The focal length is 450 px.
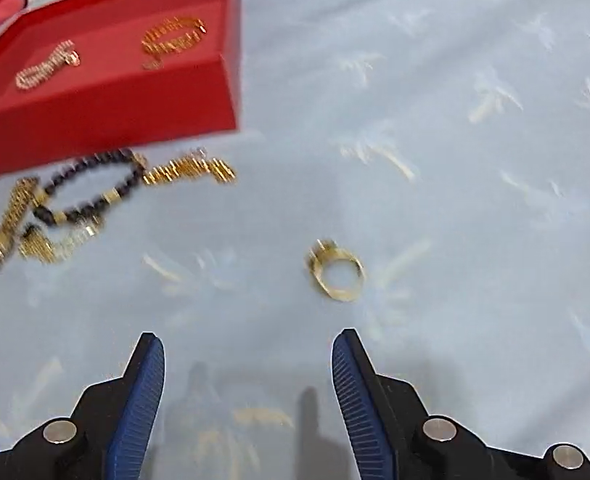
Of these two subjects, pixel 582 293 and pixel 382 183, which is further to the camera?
pixel 382 183

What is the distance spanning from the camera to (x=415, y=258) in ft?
0.615

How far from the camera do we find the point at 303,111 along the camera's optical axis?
0.265 m

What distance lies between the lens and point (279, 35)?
0.338 meters

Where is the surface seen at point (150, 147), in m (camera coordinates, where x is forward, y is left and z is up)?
(0.257, 0.086, 0.056)

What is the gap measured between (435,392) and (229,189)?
140mm

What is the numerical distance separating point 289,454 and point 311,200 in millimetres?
119

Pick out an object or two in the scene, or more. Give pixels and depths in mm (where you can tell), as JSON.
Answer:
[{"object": "gold ring", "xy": [337, 271]}, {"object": "red tray", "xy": [72, 131], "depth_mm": 242}, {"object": "gold chain", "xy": [191, 169]}]

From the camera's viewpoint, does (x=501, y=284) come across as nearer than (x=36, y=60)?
Yes

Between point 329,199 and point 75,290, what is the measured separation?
0.129 meters

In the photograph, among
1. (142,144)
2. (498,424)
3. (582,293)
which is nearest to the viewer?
(498,424)

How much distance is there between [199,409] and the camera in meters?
0.153

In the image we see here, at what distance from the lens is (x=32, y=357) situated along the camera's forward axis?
17.1 cm

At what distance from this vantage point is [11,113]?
0.225 m

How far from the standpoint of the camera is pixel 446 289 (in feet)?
0.578

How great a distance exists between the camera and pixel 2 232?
0.217m

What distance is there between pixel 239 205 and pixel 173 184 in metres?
0.043

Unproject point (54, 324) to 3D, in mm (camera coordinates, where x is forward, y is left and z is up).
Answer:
(181, 109, -39)
